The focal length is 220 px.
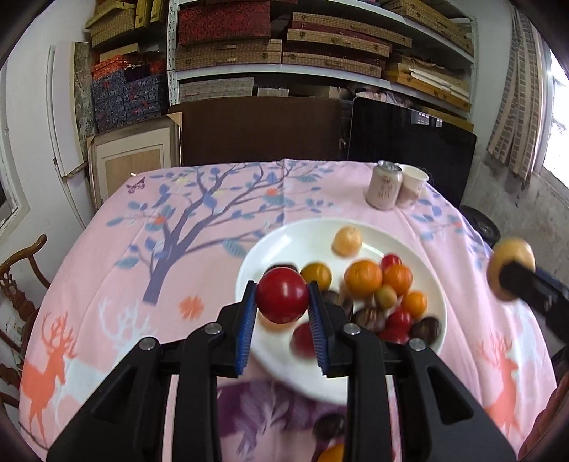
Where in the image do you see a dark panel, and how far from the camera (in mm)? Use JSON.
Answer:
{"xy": [409, 149], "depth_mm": 996}

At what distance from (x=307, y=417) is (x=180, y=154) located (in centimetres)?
114.3

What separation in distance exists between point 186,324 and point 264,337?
0.093 metres

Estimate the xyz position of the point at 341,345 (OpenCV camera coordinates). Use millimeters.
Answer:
(22, 41, 71)

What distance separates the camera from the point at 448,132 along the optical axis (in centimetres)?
91.8

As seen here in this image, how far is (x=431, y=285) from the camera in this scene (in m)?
0.237

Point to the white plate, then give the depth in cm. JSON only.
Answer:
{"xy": [306, 245], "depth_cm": 30.8}

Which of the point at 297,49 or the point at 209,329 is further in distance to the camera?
the point at 297,49

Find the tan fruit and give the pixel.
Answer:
(513, 249)

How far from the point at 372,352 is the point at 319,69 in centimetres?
118.3

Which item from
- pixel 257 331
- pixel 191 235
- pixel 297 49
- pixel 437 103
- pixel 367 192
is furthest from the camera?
pixel 437 103

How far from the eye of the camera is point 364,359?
60 mm

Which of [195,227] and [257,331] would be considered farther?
[195,227]

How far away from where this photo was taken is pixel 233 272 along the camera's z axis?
282 millimetres

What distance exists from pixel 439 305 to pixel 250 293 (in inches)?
9.51

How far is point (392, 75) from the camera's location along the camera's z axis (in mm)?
832

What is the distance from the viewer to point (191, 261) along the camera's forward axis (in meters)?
0.291

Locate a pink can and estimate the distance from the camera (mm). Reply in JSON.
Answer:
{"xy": [384, 188], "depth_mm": 392}

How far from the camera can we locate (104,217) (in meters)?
0.352

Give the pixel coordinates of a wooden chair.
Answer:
(22, 305)

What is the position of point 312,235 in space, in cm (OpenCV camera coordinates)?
(4.6, 0.2, 31.6)

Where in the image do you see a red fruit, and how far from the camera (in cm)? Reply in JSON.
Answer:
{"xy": [282, 299], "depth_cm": 10.7}

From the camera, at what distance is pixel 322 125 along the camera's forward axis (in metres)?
1.011
